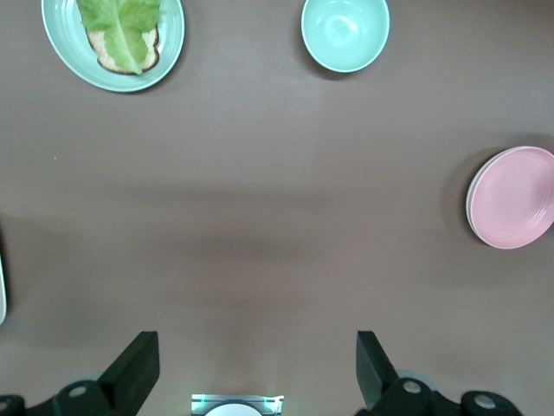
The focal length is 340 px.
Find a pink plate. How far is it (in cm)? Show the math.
Position in the image: (515, 198)
Opposite edges: (509, 148), (509, 249)
Span in pixels = 249 - 148 = 101 px
True span ~ 20.1 cm
Distance = focal length * true span / span in pixels = 340 * 20.1 / 101 = 67.7 cm
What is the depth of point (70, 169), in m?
0.563
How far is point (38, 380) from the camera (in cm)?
66.2
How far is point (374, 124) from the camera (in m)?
0.592
